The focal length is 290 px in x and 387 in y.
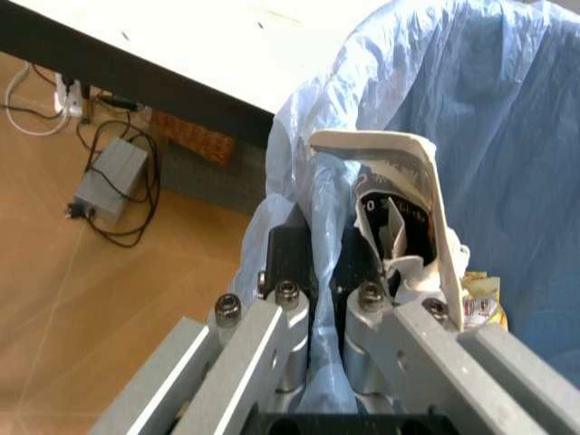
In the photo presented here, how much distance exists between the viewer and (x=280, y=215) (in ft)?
0.408

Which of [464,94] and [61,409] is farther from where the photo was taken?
[61,409]

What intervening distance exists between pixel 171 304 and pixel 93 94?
750 millimetres

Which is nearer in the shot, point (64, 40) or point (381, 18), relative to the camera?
point (381, 18)

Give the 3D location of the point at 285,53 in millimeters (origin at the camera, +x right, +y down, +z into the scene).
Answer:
(-1, -124, 293)

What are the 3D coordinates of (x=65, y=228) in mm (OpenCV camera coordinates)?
(-678, 23, 891)

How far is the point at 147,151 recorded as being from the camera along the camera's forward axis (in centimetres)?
116.0

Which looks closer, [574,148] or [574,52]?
[574,52]

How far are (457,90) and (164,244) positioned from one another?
0.994m

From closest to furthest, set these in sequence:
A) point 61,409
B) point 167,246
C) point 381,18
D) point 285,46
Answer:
point 381,18, point 285,46, point 61,409, point 167,246

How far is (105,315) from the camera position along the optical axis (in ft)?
2.708

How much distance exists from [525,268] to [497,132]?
82 millimetres

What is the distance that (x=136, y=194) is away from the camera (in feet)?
3.444

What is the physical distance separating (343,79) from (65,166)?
117.0 centimetres

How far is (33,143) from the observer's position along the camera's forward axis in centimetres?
97.9

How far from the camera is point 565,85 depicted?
0.151 m

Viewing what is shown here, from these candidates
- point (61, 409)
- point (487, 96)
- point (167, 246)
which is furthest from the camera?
point (167, 246)

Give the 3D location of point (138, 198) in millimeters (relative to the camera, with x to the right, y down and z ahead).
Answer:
(-533, -56, 1046)

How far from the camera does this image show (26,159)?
0.943 m

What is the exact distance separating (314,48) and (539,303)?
268 millimetres

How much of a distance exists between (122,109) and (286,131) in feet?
4.314

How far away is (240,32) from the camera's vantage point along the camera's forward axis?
0.902 ft

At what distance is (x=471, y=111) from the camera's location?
171mm
